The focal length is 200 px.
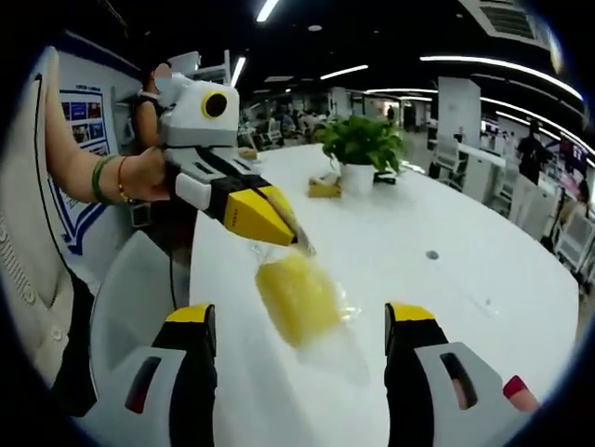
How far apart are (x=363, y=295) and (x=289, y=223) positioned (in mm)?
314

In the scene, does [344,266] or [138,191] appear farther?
[344,266]

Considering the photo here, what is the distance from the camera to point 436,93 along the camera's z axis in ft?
10.960

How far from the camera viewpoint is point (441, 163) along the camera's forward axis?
254.3 centimetres

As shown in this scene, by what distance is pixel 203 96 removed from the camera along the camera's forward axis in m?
0.131

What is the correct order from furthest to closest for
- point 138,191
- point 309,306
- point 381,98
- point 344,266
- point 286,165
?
point 381,98
point 286,165
point 344,266
point 138,191
point 309,306

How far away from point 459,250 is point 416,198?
13.41 inches

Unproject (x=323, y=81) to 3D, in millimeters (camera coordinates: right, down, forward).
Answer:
(702, -4076, 4711)

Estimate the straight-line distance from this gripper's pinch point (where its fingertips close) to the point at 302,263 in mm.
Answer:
28

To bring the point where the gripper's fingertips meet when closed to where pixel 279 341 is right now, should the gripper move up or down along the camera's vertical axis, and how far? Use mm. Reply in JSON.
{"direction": "down", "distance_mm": 153}

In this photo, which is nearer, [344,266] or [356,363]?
[356,363]

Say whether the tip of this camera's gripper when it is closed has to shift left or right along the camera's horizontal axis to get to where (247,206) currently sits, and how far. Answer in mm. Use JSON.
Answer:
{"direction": "left", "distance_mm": 43}

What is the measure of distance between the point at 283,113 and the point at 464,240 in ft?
19.120

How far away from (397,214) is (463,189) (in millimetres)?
2701

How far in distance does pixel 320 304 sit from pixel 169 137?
0.182 metres

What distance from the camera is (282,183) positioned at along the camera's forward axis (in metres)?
0.950

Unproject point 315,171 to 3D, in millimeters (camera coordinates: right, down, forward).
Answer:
(92, -273, 1081)

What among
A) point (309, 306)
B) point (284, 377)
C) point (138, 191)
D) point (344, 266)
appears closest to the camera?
point (309, 306)

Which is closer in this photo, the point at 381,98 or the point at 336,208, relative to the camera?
the point at 336,208

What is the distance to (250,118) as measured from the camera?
5.144 metres

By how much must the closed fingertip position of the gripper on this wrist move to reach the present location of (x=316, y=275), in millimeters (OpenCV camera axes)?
(1, -17, 5)

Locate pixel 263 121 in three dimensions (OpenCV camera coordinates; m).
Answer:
(-1.048, -2.911, 5.222)

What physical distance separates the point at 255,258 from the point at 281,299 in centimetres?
37.0

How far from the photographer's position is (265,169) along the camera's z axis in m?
1.203

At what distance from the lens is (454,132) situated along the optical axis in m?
3.355

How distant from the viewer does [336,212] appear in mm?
664

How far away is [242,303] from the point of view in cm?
37.0
